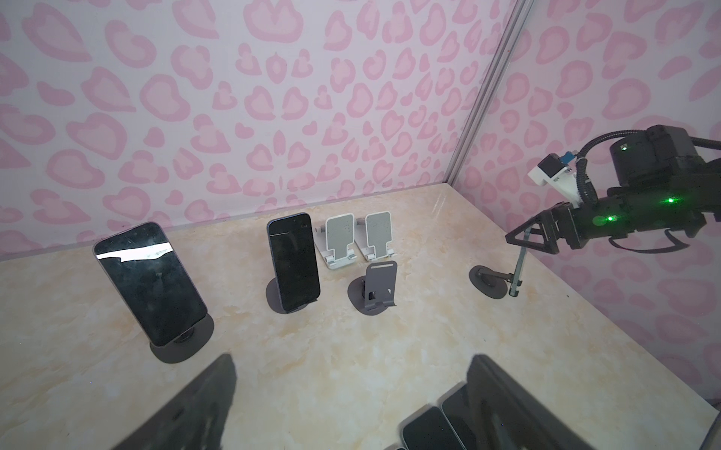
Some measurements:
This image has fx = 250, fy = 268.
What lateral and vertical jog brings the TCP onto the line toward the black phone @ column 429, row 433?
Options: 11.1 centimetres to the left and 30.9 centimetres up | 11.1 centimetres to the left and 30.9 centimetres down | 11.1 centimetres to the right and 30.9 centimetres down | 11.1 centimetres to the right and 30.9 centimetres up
11.1 centimetres to the right and 30.9 centimetres down
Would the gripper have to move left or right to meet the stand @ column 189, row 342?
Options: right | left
left
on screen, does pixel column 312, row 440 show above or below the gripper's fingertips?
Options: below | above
below
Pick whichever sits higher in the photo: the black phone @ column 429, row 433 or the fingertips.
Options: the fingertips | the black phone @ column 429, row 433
the fingertips
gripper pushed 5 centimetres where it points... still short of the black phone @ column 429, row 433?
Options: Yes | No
Yes
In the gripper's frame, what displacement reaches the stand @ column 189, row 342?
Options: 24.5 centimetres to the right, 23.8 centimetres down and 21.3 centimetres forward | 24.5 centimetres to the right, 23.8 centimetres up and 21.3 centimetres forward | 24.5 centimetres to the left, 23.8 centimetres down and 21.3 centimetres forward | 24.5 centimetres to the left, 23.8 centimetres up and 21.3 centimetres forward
24.5 centimetres to the left, 23.8 centimetres down and 21.3 centimetres forward
